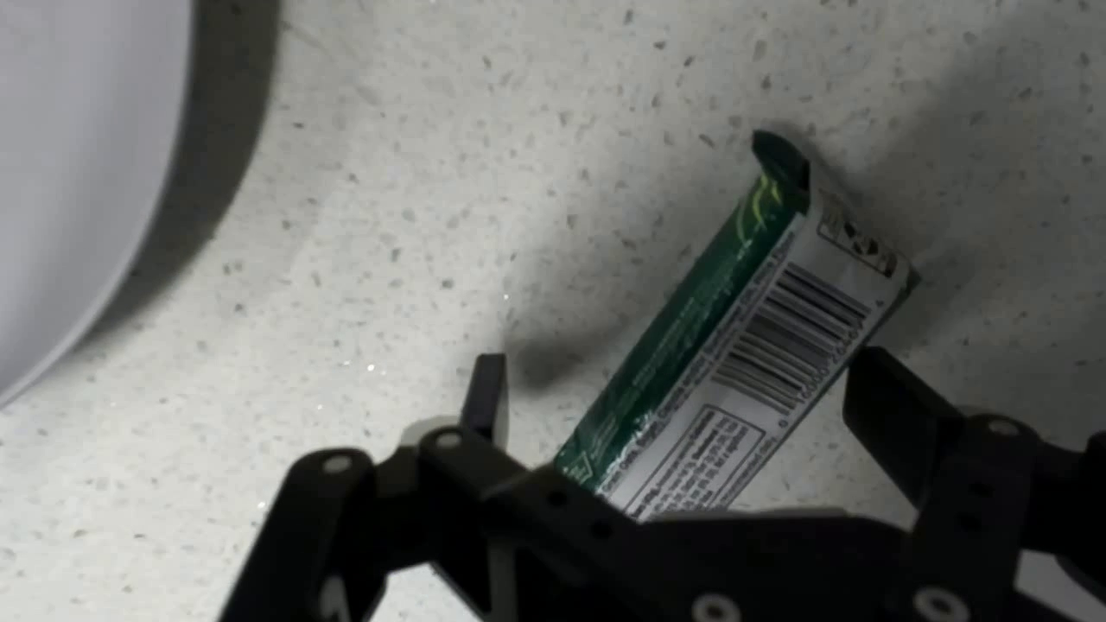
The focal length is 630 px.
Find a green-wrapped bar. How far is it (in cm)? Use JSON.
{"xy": [742, 345], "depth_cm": 14.3}
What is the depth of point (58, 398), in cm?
15.7
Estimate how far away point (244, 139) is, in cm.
13.6
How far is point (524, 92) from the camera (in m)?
0.137
